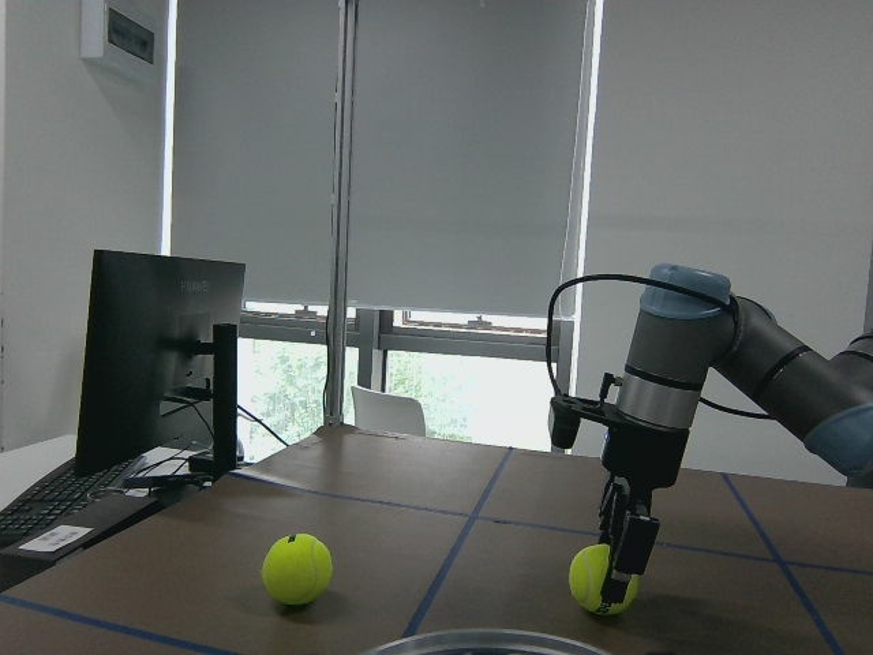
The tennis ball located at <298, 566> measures 6.8 centimeters across.
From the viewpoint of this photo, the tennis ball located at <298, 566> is 61.6 centimeters away.
